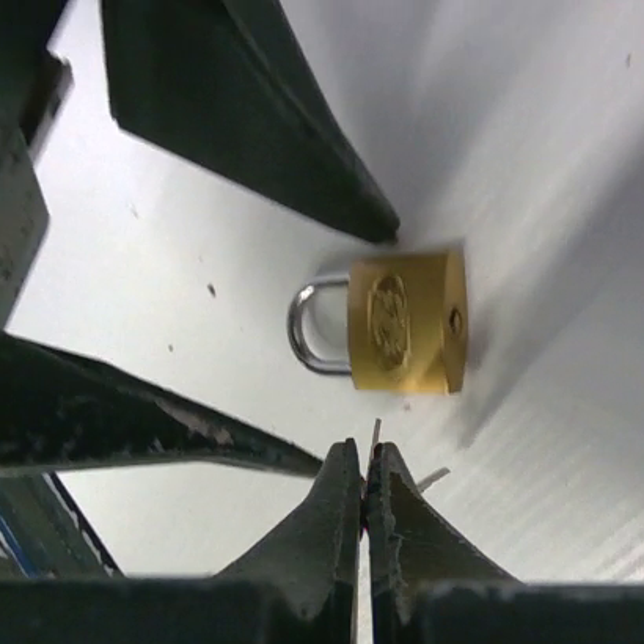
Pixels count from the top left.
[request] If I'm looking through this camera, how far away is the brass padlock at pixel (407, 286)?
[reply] The camera is 167 millimeters from the brass padlock at pixel (407, 286).
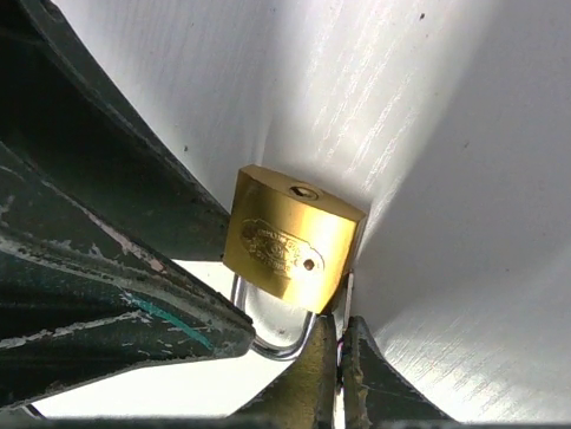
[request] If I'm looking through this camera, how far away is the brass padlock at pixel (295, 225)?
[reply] The camera is 133 millimeters from the brass padlock at pixel (295, 225).
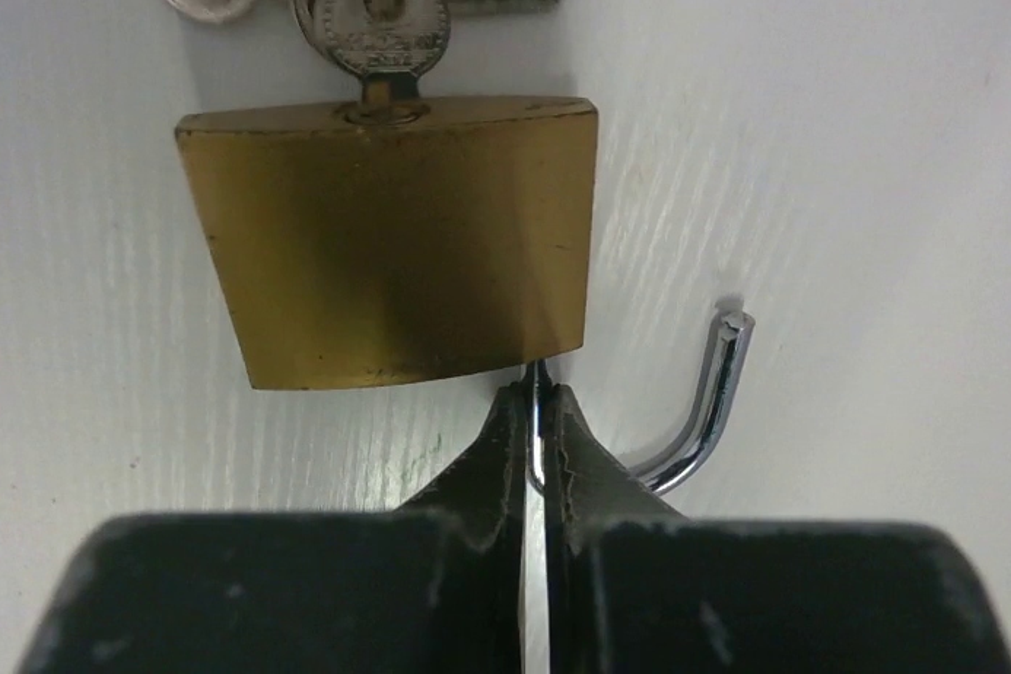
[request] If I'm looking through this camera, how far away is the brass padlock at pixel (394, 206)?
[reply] The camera is 103 millimeters from the brass padlock at pixel (394, 206).
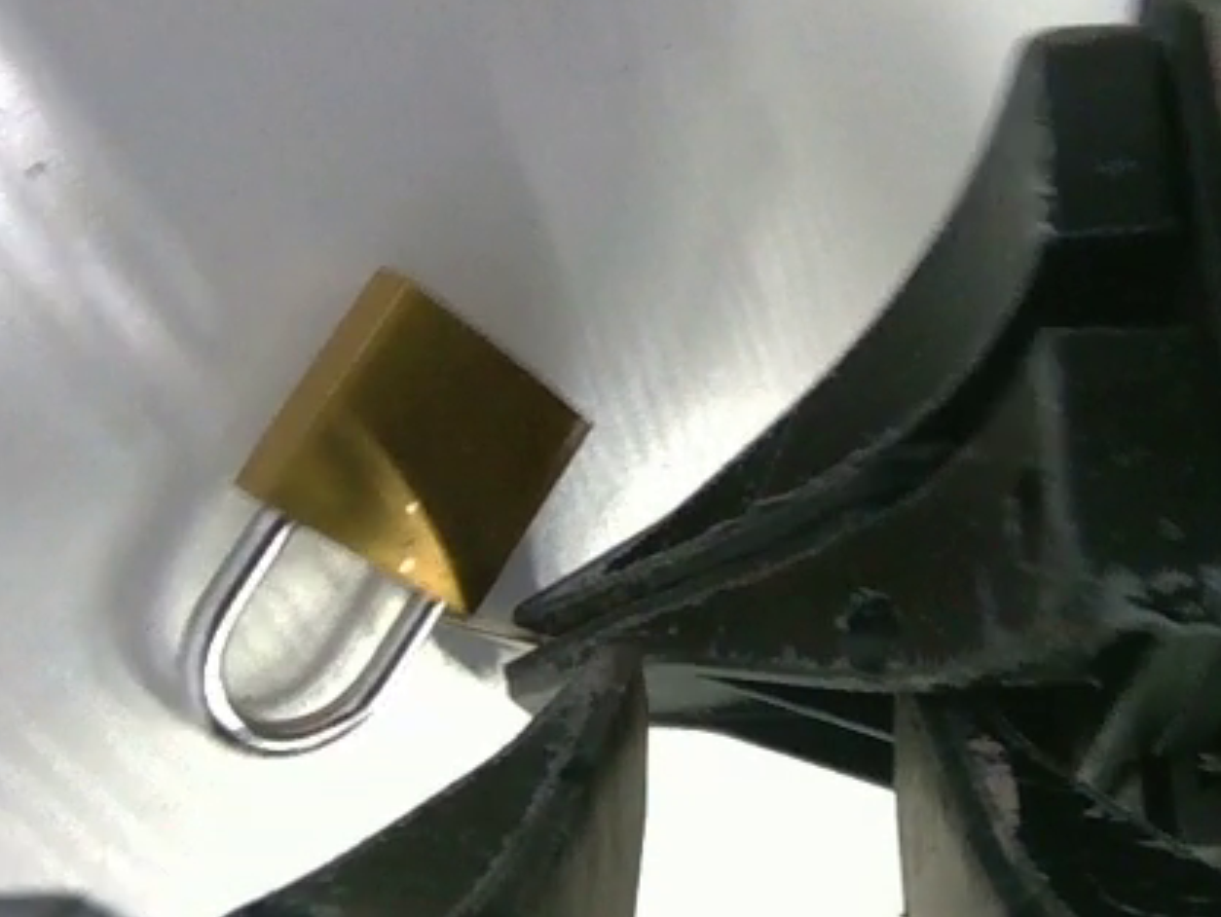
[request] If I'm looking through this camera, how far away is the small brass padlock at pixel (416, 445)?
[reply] The camera is 154 millimeters from the small brass padlock at pixel (416, 445).
